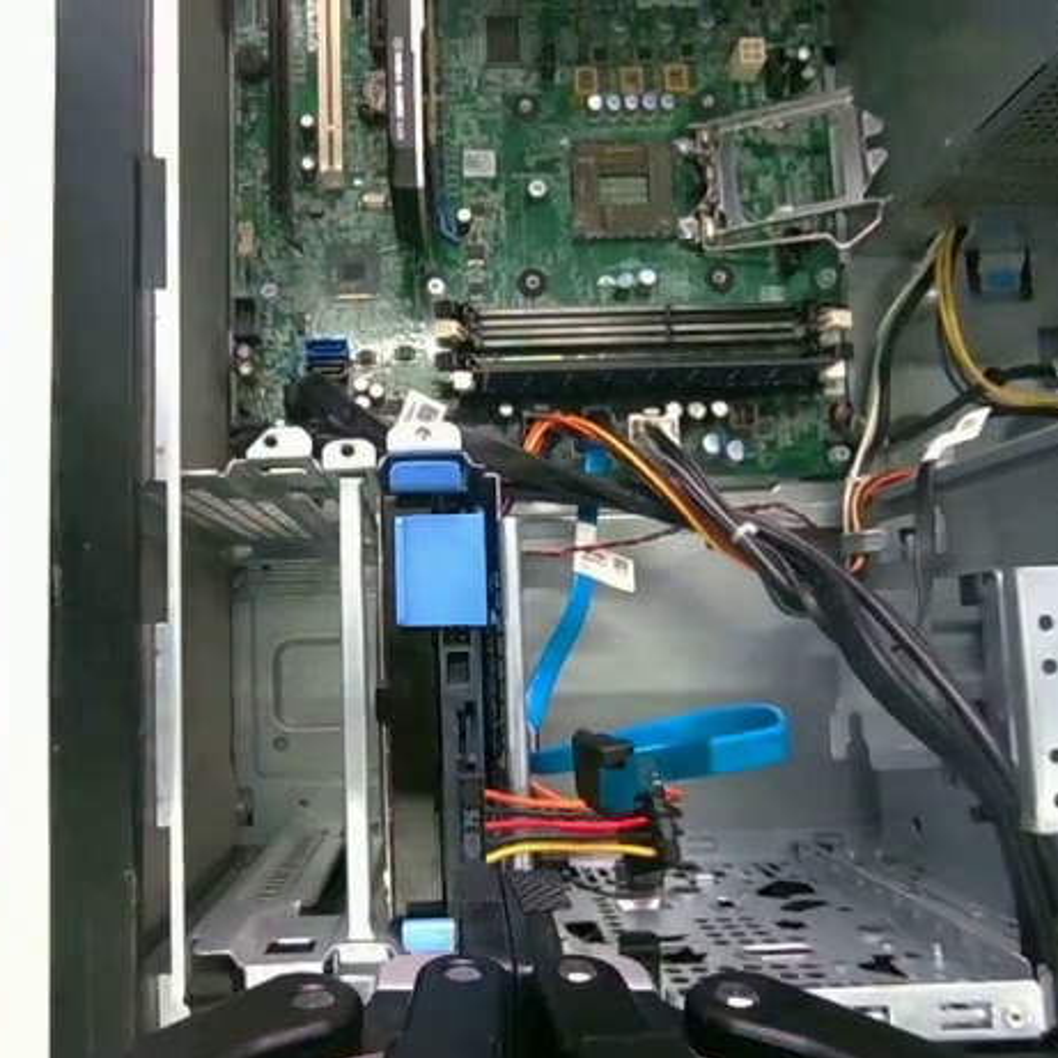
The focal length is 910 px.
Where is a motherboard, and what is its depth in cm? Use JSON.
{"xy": [512, 207], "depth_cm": 36.7}
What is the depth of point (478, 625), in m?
0.214
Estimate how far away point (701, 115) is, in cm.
36.9
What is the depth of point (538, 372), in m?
0.329
